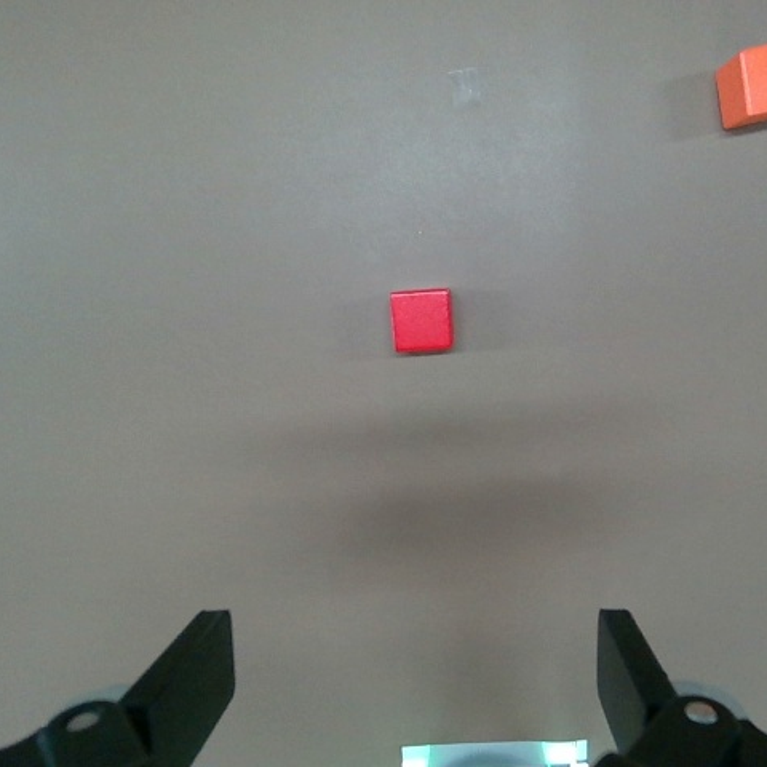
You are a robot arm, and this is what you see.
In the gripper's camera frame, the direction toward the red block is up.
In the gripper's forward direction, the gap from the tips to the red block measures three hundred fifty-six millimetres.
